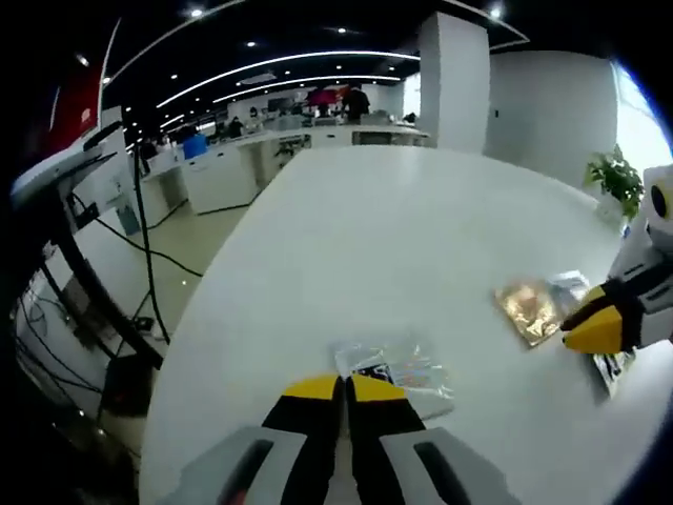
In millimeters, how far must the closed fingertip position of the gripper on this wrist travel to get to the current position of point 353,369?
14

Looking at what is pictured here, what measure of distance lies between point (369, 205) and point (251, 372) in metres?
0.266

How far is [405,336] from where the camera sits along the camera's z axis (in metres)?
0.147

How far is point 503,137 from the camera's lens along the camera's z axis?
207.7 cm

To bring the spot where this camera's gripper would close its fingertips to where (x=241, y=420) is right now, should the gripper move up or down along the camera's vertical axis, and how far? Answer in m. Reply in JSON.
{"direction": "down", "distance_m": 0.038}

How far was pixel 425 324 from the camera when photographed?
0.152 m

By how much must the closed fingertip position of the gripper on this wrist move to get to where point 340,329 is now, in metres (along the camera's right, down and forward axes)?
(-0.001, -0.010, 0.030)

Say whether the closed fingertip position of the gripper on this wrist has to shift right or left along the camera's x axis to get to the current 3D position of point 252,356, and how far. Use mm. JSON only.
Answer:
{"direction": "left", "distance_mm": 62}

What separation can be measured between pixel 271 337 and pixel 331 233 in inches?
5.74

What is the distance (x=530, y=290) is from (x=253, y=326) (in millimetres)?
257

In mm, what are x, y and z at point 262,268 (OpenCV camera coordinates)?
(-83, -4, 211)

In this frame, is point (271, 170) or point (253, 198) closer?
point (253, 198)

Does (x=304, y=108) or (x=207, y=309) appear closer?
(x=207, y=309)

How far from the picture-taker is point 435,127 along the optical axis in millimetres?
1994

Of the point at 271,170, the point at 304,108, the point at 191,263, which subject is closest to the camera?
the point at 191,263

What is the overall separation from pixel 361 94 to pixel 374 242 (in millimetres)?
4071

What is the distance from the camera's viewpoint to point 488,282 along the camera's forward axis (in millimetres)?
181

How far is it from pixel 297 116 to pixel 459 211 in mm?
4115

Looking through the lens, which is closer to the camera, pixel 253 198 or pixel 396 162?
pixel 396 162

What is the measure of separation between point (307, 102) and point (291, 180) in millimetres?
4490

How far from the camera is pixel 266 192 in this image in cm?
39.7

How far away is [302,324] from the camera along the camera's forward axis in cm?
15.8

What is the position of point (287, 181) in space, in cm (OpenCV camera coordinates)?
(-12.6, -19.8, 44.2)

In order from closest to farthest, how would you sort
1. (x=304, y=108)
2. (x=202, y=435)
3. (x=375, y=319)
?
1. (x=202, y=435)
2. (x=375, y=319)
3. (x=304, y=108)

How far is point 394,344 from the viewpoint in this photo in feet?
0.467

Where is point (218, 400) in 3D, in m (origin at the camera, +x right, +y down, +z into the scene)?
(-0.083, 0.083, 0.110)

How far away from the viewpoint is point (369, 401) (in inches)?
3.00
